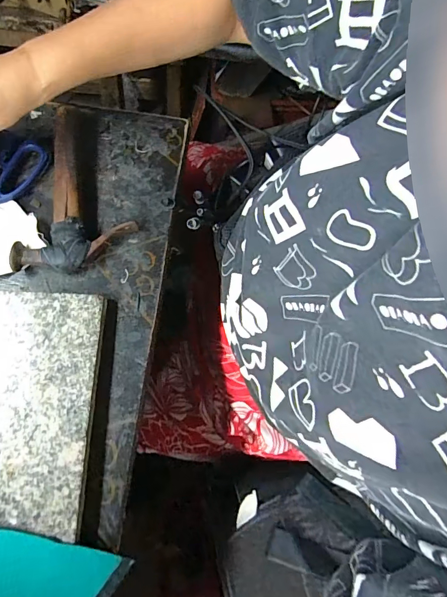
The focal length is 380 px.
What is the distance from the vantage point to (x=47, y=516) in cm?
29.7

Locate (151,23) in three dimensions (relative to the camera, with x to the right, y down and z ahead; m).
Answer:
(-0.061, -0.239, 0.277)

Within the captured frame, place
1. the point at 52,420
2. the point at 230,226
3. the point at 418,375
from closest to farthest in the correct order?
the point at 418,375, the point at 52,420, the point at 230,226

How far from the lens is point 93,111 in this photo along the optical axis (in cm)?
38.3

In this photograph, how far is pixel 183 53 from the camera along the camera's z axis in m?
0.323

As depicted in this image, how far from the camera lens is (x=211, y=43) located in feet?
1.063

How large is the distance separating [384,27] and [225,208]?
0.289m

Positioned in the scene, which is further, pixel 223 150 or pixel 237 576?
pixel 223 150

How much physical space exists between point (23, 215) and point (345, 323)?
11.99 inches

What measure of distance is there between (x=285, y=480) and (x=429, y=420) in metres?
0.319

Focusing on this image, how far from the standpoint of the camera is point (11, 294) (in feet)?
1.057

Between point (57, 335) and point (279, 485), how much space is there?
0.330m

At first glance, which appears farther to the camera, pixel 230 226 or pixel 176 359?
pixel 176 359

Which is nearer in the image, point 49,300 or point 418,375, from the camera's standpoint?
point 418,375

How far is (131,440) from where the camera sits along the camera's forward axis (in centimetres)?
33.5

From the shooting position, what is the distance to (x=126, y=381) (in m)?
0.343

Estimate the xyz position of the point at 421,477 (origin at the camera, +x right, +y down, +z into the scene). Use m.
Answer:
(0.095, 0.084, 0.235)

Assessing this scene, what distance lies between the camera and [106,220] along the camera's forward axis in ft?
1.192

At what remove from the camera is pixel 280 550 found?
0.469 metres

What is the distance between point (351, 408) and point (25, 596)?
0.249 m

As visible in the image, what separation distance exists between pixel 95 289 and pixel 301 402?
0.656 feet

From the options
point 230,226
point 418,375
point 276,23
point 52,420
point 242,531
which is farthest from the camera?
point 242,531

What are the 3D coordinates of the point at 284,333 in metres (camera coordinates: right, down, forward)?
(0.046, 0.022, 0.343)
